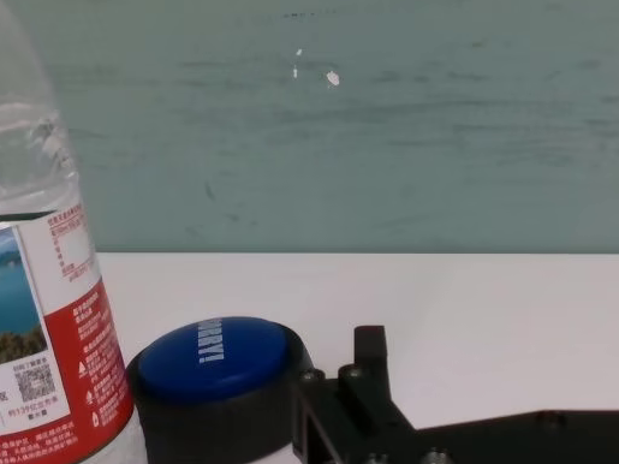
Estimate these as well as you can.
(1) Is it the surface at column 476, row 227 or the surface at column 137, row 381 that's closer to the camera?
Solution: the surface at column 137, row 381
(2) Between the surface at column 248, row 120 and the surface at column 588, row 52, which is at greater depth?
Solution: the surface at column 248, row 120
(3) camera to the surface at column 268, row 361 distance pls
In cm, please.
Solution: approx. 30.7 cm
(4) Let me know whether the surface at column 135, row 184 is farther from the camera than 80 cm. True or false?
Solution: false
